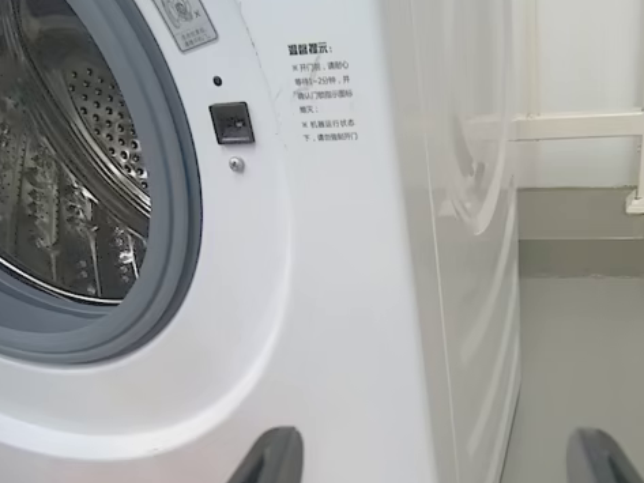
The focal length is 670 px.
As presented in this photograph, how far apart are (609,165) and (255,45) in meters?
0.914

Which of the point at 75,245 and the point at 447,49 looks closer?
the point at 447,49

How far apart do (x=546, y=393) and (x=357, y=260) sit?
0.526 meters

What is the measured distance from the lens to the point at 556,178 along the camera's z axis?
112.9 cm

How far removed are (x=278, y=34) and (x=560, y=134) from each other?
0.808 m

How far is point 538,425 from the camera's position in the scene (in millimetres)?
725

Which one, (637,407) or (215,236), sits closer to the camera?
(215,236)

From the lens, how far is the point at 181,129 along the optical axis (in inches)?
14.94

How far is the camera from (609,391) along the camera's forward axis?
0.758 meters

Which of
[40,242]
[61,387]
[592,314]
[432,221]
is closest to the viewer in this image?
[432,221]

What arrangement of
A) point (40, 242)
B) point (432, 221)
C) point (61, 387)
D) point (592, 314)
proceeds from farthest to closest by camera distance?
point (592, 314), point (40, 242), point (61, 387), point (432, 221)

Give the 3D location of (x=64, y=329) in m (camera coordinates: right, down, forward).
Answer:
(-0.186, 0.067, 0.505)

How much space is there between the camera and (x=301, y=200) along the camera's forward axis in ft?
1.148

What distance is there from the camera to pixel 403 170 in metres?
0.329

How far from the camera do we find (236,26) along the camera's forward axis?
33.9cm

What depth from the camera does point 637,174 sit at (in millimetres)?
1025

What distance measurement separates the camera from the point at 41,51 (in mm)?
739

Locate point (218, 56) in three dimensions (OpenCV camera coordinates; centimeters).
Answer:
(-5.0, -8.9, 35.4)

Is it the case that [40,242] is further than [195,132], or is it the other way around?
[40,242]

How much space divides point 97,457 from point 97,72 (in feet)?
1.366

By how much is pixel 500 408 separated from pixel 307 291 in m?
0.332

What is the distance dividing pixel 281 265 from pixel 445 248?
3.82 inches

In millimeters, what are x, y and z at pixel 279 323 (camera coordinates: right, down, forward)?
(-24, 48, 388)
